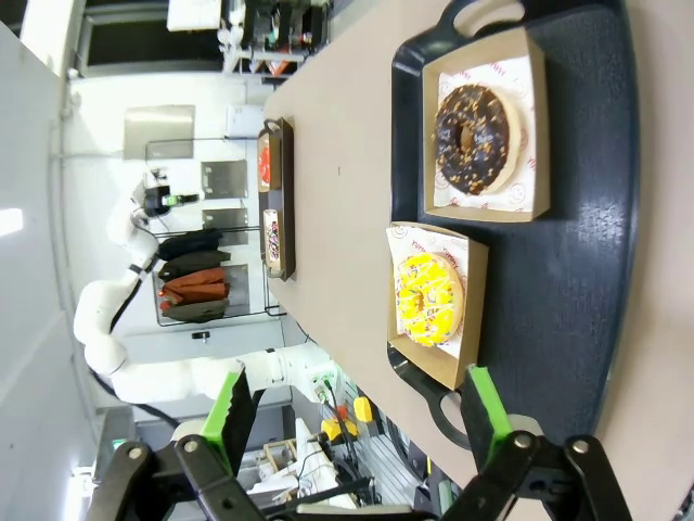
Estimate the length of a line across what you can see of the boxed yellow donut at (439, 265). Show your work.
True span ~ 14.8 cm
Opposite edges: (427, 373), (438, 228)
Span in the image = sqrt((438 - 427)**2 + (373 - 228)**2) = 145 px
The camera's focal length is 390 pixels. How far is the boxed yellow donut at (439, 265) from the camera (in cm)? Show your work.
Depth = focal length * true span / span in the image = 390 * 14.8 / 145 = 39.8 cm
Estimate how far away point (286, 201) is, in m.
0.869
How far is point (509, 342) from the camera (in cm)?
32.4
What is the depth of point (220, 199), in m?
4.063
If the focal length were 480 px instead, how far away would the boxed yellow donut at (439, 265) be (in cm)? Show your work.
Depth = focal length * true span / span in the image = 480 * 14.8 / 145 = 49.0 cm
